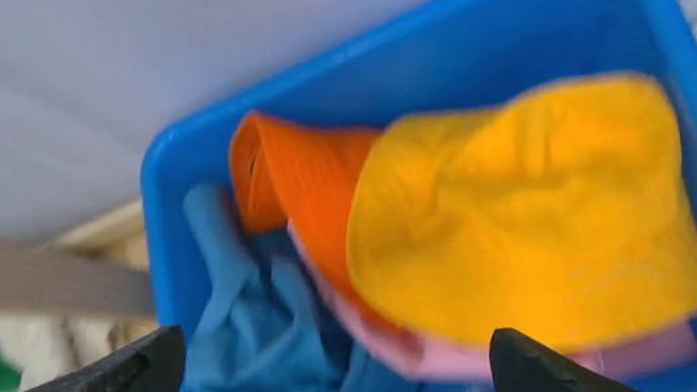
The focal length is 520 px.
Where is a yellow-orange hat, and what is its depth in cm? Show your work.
Location: (530, 215)
Edges: (348, 268), (686, 190)
Size in pixels = sqrt((686 - 348)^2 + (268 - 190)^2) = 347 px
Physical size ≈ 21.2 cm
Depth = focal length * physical size / size in pixels = 520 * 21.2 / 347 = 31.8 cm
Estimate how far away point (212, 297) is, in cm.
40.3
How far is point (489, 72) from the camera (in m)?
0.403
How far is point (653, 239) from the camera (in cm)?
29.5
